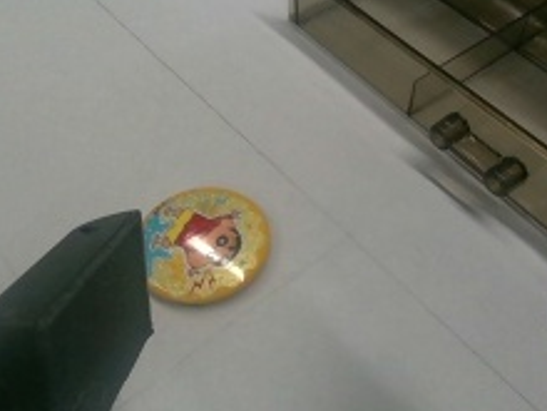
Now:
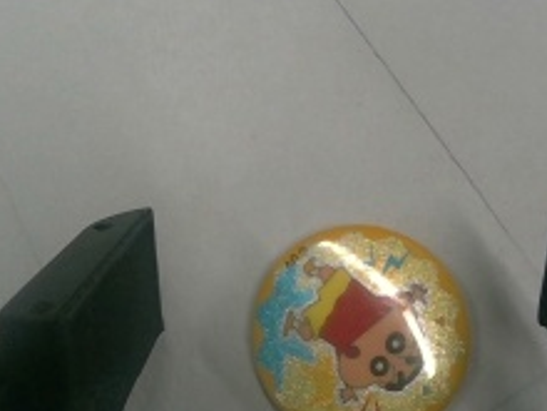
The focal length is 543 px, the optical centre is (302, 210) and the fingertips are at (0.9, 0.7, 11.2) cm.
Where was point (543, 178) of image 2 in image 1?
[314, 154]
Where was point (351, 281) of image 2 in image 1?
[193, 214]
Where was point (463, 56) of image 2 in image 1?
[262, 99]
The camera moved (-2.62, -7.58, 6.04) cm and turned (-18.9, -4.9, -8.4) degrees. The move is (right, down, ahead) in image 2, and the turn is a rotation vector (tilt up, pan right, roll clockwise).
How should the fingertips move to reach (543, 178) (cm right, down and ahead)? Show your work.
Same point in image 1: (314, 154)
Lens distortion: small
Without the rotation = (314, 154) rotated by (18.9, 4.9, 8.4) degrees = (387, -35)
Disparity in y = -35 - 178 = -213 px
Pixels from centre = -35 - 210 = -245 px
Depth = (focal length * move down - pixels from centre * move ahead) / disparity = (543 * (-7.58) - (-245) * 6.04) / (-213) = (-4115.94 - (-1479.8)) / (-213) = -2636.14 / (-213) = 12.4 cm
Right of the camera = (x - centre x) * depth / focal length = (543 - 302) * 12.4 / 543 = 5.5 cm
Down from the camera = (y - centre y) * depth / focal length = (178 - 210) * 12.4 / 543 = -0.7 cm
Offset = (right, down, depth) - fingertips = (5.5, -0.7, 12.4) - (0.9, 0.7, 11.2) = (4.6, -1.4, 1.2) cm
Would closing now pinch that exact spot? no
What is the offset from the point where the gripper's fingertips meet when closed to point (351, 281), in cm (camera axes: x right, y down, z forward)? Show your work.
Same point in image 1: (193, 214)
Lens distortion: small
Without the rotation = (193, 214) rotated by (18.9, 4.9, 8.4) degrees = (250, 17)
Disparity in y = 17 - 281 = -264 px
Pixels from centre = 17 - 210 = -193 px
Depth = (focal length * move down - pixels from centre * move ahead) / disparity = (543 * (-7.58) - (-193) * 6.04) / (-264) = (-4115.94 - (-1165.72)) / (-264) = -2950.22 / (-264) = 11.2 cm
Right of the camera = (x - centre x) * depth / focal length = (351 - 302) * 11.2 / 543 = 1.0 cm
Down from the camera = (y - centre y) * depth / focal length = (281 - 210) * 11.2 / 543 = 1.5 cm
Offset = (right, down, depth) - fingertips = (1.0, 1.5, 11.2) - (0.9, 0.7, 11.2) = (0.1, 0.8, 0.0) cm
Would closing now pinch that exact spot? yes
